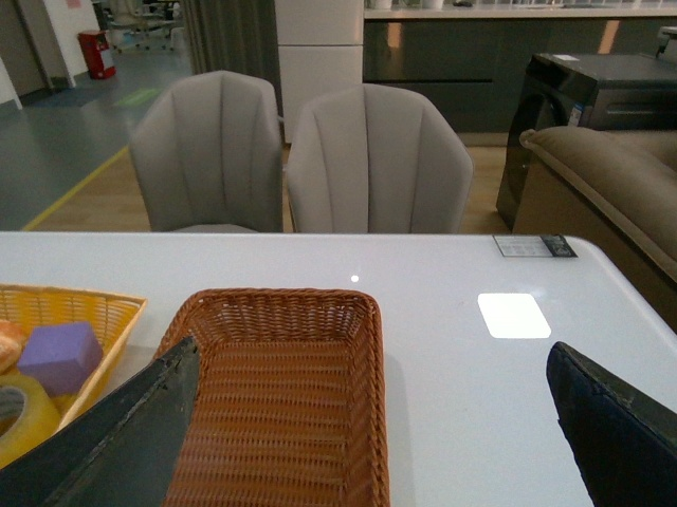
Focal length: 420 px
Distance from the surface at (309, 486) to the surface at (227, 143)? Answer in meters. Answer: about 1.099 meters
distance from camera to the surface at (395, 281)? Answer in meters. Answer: about 0.704 meters
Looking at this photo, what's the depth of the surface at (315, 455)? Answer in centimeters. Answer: about 42.3 centimeters
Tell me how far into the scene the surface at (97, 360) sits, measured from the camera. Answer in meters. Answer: about 0.518 meters
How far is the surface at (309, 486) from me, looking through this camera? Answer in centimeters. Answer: about 39.6 centimeters
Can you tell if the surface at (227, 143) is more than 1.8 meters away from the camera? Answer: nope
